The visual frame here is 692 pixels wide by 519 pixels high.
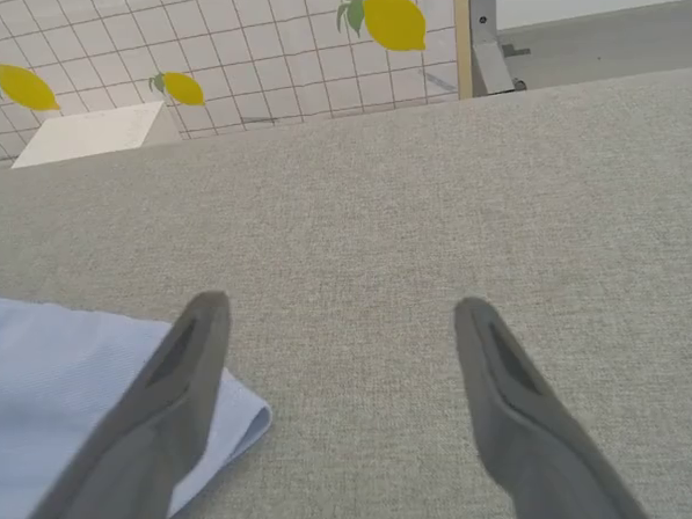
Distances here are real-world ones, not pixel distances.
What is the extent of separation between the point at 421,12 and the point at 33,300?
654mm

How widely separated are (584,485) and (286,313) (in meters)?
0.17

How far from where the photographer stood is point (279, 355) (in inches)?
8.67

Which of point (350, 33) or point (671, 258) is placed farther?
point (350, 33)

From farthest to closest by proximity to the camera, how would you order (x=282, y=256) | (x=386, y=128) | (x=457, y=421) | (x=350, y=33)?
(x=350, y=33) > (x=386, y=128) > (x=282, y=256) > (x=457, y=421)

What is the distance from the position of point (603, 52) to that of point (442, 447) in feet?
3.19

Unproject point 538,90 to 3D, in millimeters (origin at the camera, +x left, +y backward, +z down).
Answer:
(-111, -330, -96)

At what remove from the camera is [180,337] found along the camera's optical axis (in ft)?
0.30

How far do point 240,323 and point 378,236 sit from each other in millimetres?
74

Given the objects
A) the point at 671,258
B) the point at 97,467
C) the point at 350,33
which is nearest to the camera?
the point at 97,467

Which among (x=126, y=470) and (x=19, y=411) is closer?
(x=126, y=470)

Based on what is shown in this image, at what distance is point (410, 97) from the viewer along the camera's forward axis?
2.788ft

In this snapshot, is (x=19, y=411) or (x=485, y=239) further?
(x=485, y=239)

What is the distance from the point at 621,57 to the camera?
0.96 meters

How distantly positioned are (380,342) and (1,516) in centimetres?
14.4

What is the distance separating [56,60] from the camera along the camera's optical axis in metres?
0.84

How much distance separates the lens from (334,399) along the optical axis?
0.665 feet

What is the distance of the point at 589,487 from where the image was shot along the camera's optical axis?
0.243ft

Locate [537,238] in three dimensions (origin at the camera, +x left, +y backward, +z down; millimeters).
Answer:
(-81, -243, -9)

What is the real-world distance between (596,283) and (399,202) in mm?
96

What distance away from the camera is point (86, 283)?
0.27 m

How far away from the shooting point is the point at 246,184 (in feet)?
1.03

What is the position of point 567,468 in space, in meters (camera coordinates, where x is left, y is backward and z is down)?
(-0.030, -0.077, 0.028)
